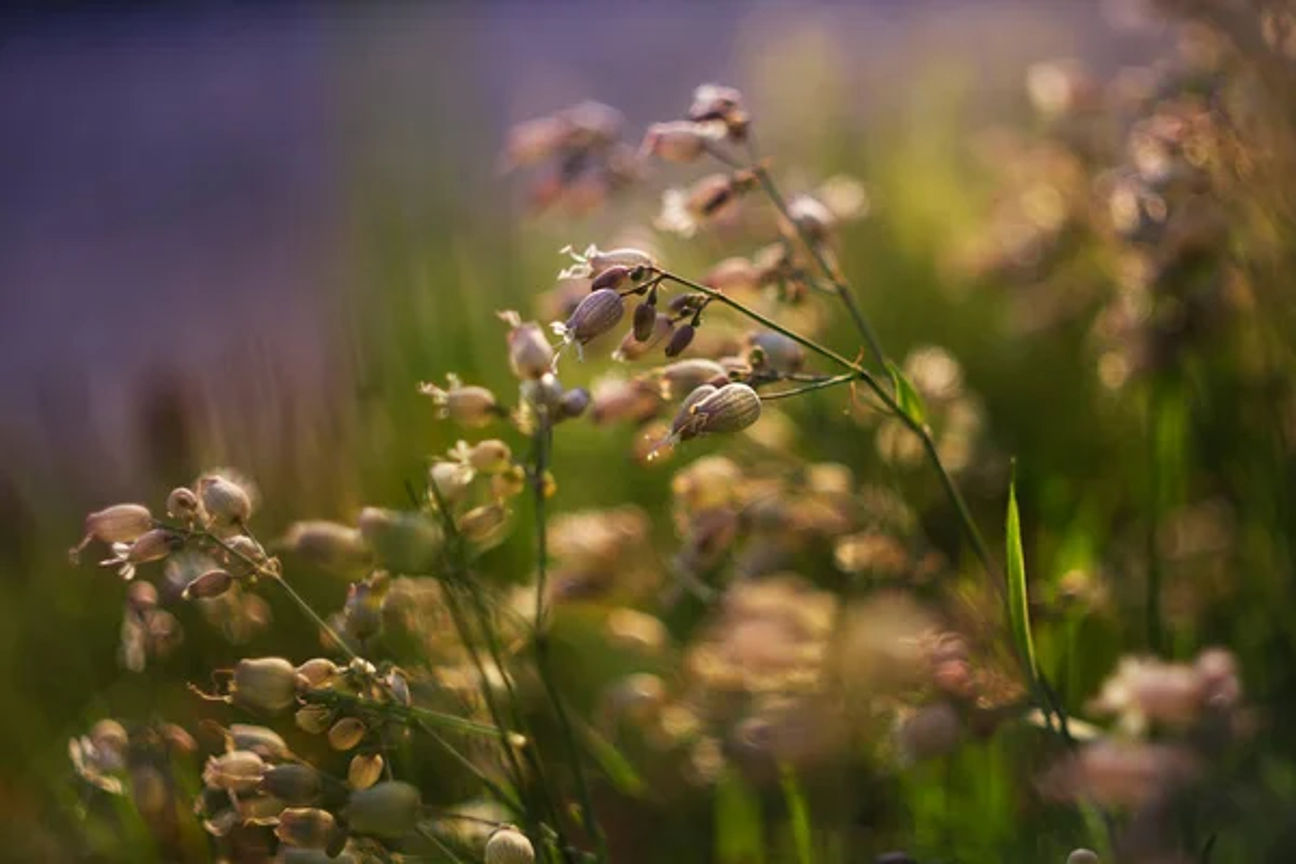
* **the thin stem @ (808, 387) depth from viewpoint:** 42.3 cm.
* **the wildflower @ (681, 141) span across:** 0.8 cm.
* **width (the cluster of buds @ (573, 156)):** 3.1 cm.
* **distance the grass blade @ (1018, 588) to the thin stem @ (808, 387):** 5.6 cm.
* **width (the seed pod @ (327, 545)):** 0.9 cm.
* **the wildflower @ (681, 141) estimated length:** 1.8 cm.
